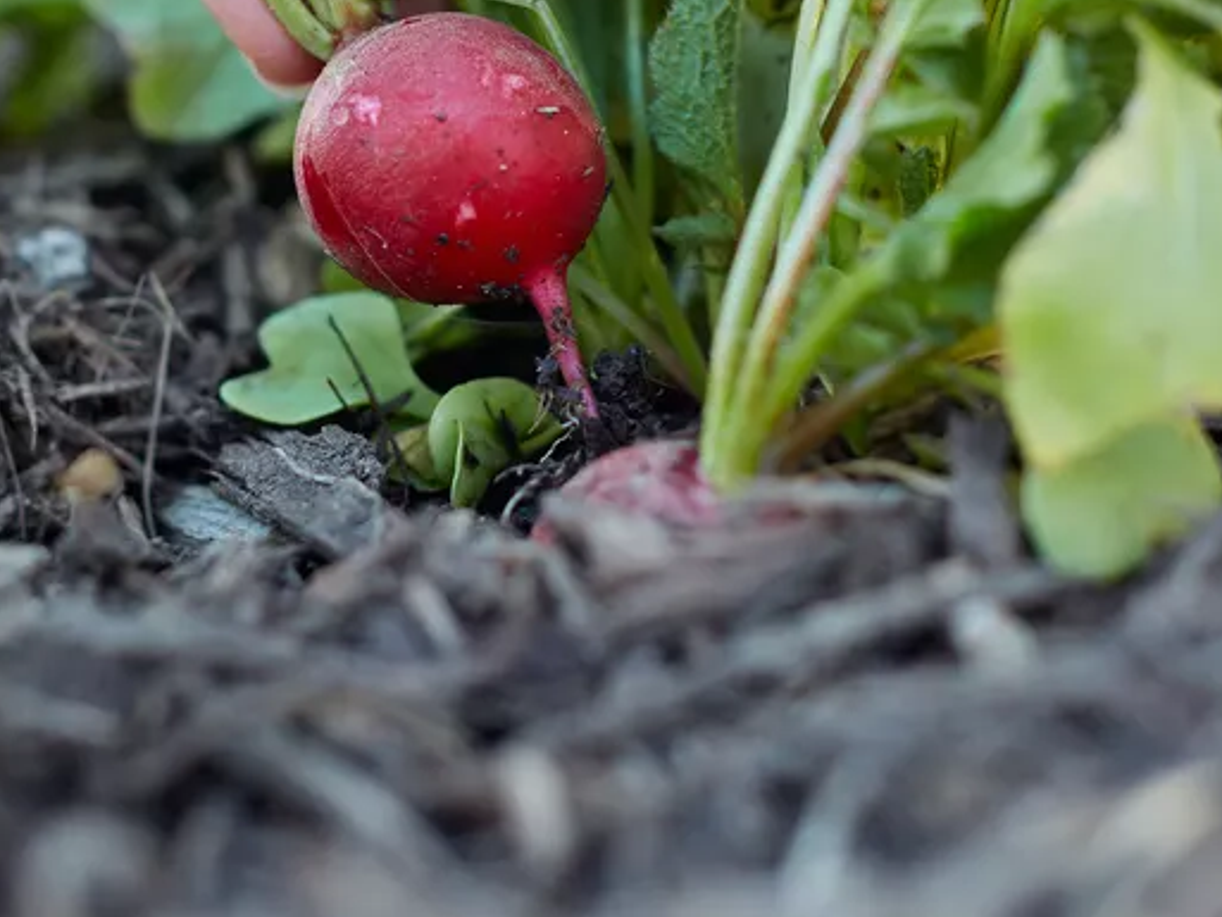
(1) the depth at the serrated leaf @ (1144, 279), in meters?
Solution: 0.240 m
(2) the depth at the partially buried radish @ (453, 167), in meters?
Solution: 0.304 m
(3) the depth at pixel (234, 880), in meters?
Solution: 0.227 m
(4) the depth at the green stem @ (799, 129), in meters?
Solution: 0.286 m
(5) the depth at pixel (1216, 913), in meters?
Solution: 0.210 m
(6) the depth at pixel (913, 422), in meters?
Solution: 0.292 m
